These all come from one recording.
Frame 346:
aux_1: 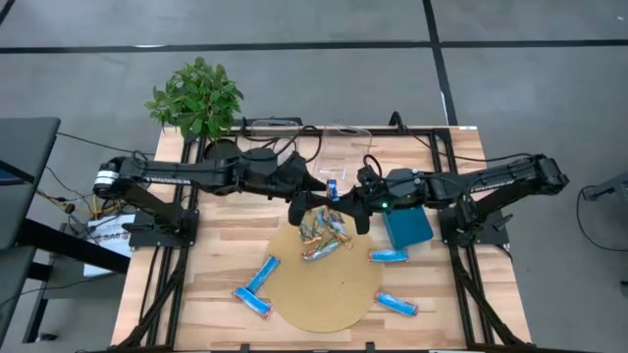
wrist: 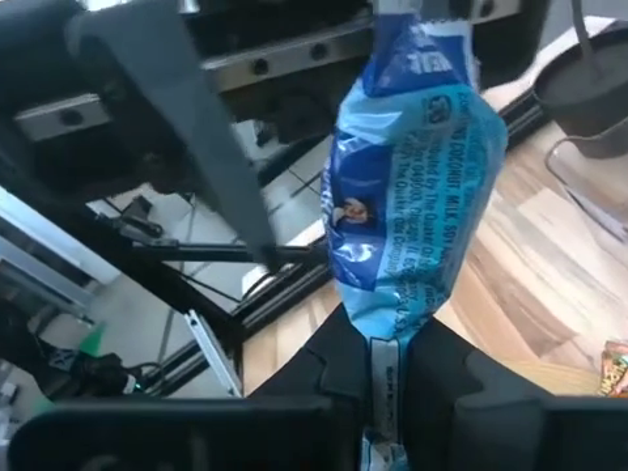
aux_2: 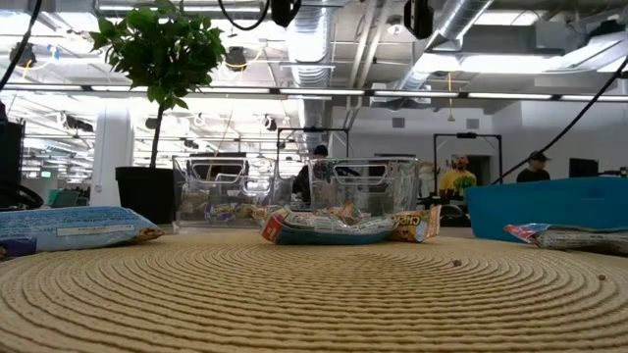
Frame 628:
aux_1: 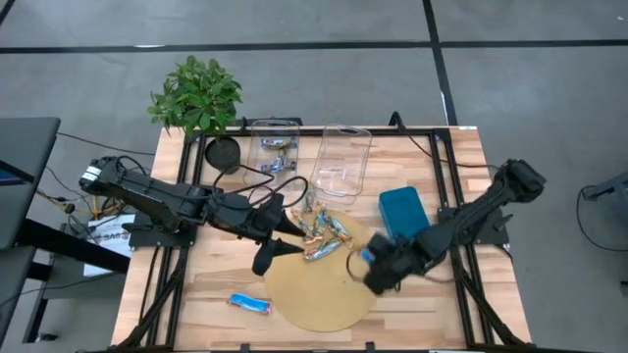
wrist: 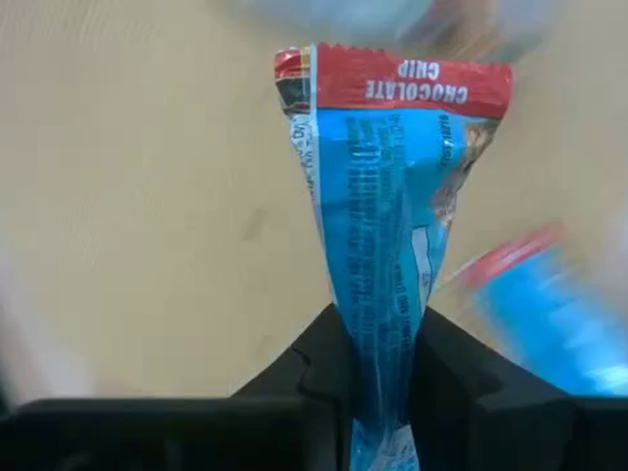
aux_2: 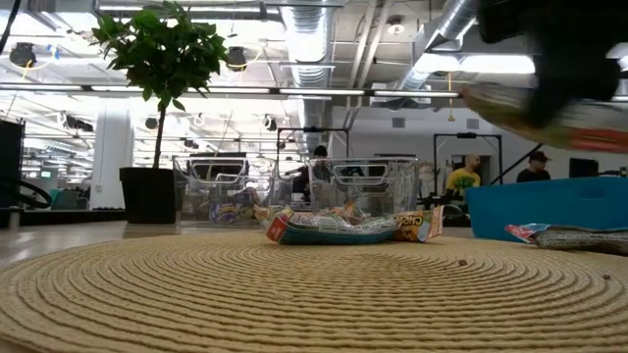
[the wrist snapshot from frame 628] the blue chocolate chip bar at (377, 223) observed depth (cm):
7
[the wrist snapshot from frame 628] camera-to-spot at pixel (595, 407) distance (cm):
3
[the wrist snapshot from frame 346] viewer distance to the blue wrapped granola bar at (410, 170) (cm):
8
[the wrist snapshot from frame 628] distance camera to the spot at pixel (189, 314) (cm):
23
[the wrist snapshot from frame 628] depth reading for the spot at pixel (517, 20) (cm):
19
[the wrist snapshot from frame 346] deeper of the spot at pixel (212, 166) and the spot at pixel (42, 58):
spot at pixel (42, 58)
